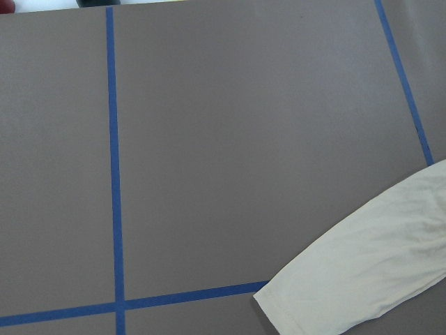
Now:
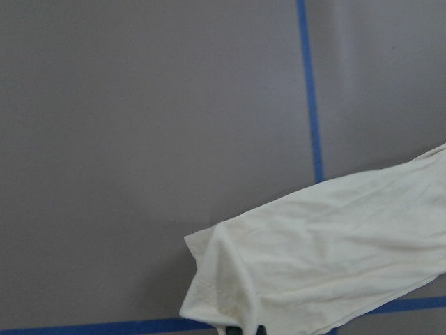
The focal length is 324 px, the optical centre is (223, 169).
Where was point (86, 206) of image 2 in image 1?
[278, 199]
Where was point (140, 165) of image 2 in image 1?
[305, 166]
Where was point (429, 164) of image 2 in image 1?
out of view
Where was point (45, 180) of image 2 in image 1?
[249, 184]
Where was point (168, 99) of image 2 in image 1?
[313, 116]
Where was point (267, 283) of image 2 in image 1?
[410, 237]
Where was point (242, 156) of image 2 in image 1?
[373, 149]
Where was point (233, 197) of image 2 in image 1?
[373, 180]
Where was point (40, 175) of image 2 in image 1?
[245, 182]
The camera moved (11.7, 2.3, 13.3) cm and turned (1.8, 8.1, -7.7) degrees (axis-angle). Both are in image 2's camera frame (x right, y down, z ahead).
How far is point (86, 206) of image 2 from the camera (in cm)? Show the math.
Match in image 1: (278, 199)
Lens distortion: small
Without the rotation = (278, 199) rotated by (-1.8, -8.1, 7.7) degrees = (227, 213)
Shift in x = 227 − 86 = 141 px
Pixels from centre = 227 − 223 = 4 px
Depth = (focal length × move right − pixels from centre × move ahead) / shift = (324 × 11.7 − 4 × 13.3) / 141 = (3790.8 − 53.2) / 141 = 3737.6 / 141 = 26.5 cm
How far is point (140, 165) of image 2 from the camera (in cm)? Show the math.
Match in image 1: (305, 166)
Lens distortion: small
Without the rotation = (305, 166) rotated by (-1.8, -8.1, 7.7) degrees = (257, 184)
Shift in x = 257 − 140 = 117 px
Pixels from centre = 257 − 223 = 34 px
Depth = (focal length × move right − pixels from centre × move ahead) / shift = (324 × 11.7 − 34 × 13.3) / 117 = (3790.8 − 452.2) / 117 = 3338.6 / 117 = 28.5 cm
